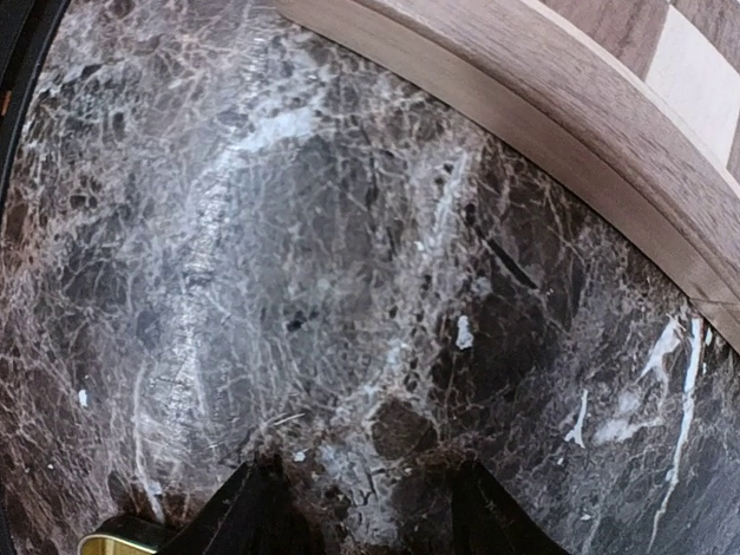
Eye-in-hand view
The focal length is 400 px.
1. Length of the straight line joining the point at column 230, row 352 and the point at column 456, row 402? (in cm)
About 5.6 cm.
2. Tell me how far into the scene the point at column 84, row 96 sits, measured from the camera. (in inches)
About 3.3 in.
